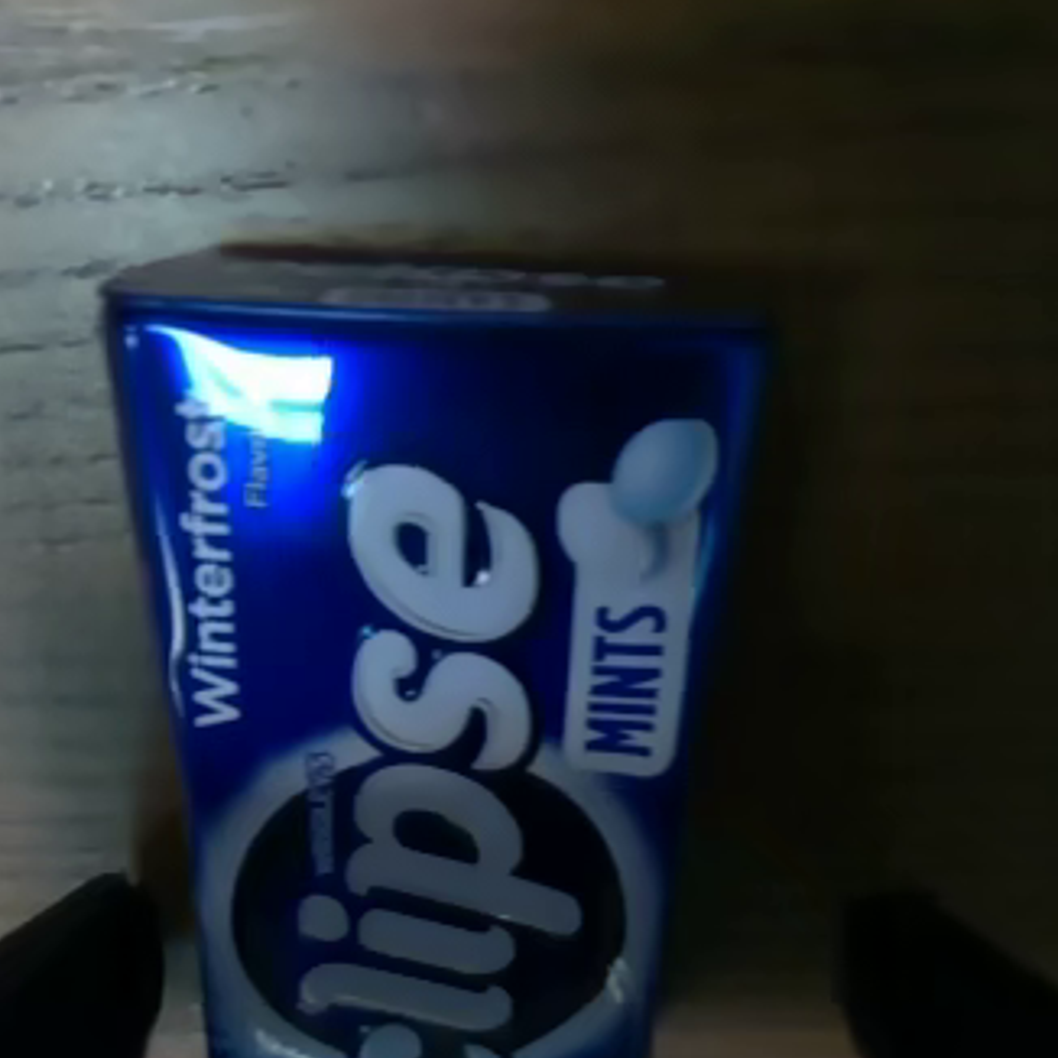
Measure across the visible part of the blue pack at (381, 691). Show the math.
Actual size ~ 3.3 cm
Edge pixels: (170, 691), (699, 691)
Size in the image = 699 - 170 = 529 px
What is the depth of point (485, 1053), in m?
0.075
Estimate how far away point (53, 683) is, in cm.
8.7
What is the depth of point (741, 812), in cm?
9.1
